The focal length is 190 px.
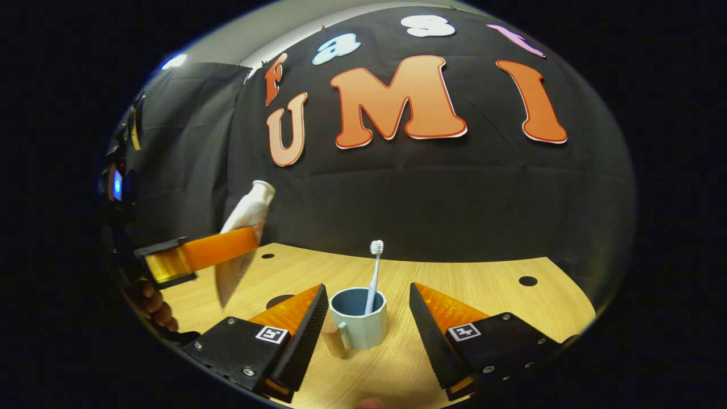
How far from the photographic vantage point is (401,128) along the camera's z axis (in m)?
0.407

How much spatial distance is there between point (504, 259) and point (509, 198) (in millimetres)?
192

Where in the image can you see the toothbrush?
(374, 273)

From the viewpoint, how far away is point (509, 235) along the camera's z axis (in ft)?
1.144

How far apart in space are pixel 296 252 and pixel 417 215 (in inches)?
18.02

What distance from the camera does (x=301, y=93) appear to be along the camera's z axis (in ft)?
1.718

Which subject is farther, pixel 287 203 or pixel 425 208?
pixel 287 203

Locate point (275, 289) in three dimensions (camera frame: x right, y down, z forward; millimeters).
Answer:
(-215, 219, 359)

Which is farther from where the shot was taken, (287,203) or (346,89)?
(287,203)

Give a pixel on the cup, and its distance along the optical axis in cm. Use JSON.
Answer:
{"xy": [359, 324], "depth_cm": 17.0}

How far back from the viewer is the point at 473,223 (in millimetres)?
390

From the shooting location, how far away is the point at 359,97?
0.426m

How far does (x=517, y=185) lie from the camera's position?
0.310m

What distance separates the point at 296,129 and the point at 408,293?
67.3 cm

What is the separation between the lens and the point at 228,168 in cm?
69.5

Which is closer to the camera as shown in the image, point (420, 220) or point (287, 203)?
point (420, 220)

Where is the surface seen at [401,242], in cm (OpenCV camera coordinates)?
(10.3, 10.5, 49.4)

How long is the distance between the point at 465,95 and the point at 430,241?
0.442 m

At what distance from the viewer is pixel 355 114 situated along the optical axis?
448 mm
